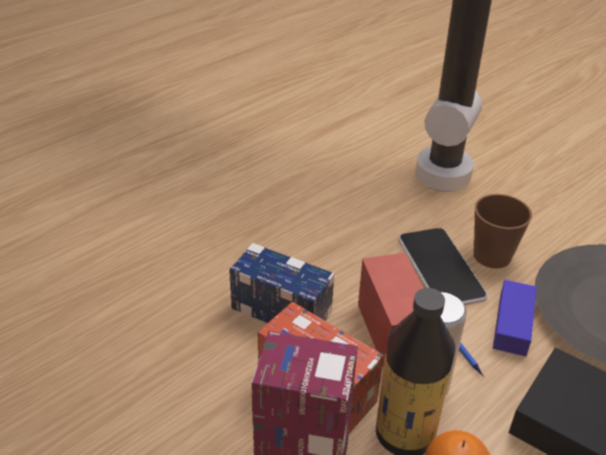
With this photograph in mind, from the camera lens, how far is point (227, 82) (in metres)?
1.469

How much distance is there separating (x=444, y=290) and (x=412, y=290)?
126mm

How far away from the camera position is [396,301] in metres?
0.889

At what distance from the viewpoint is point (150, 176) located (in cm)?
121.8

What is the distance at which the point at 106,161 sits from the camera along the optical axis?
4.098 ft

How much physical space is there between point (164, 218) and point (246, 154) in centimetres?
21.4

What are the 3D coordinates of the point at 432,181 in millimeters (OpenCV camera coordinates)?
(209, -74, 1197)

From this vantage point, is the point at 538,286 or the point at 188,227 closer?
the point at 538,286

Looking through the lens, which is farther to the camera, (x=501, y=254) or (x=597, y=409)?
(x=501, y=254)

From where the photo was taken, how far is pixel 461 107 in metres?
1.119

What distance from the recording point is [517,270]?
1.062 metres

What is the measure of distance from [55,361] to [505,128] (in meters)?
0.881

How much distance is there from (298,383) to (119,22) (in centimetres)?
123.1

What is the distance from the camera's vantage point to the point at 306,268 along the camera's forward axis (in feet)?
3.107

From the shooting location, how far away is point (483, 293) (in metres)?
1.012

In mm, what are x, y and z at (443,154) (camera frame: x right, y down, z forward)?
(224, -115, 1181)
